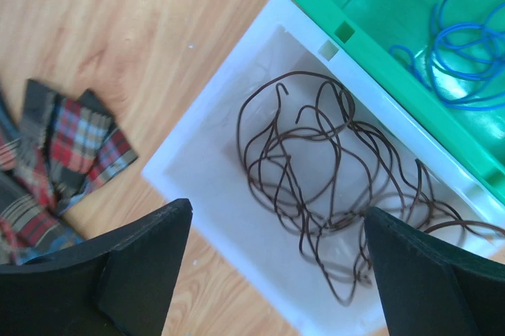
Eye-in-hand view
Along the line the hand is pointing, how far ahead of the fingertips does the white plastic bin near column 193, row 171 lie?
Around 3.1 cm

Is the white plastic bin left or right of the gripper, and by how much?
Left 5.0 cm

How far do I need to slide sideways to line up with the plaid cloth near column 44, row 164?
Left 21.2 cm

How far is the plaid cloth near column 44, row 164 in front of your fingers, counting only the gripper's forward direction?
Around 9.2 cm

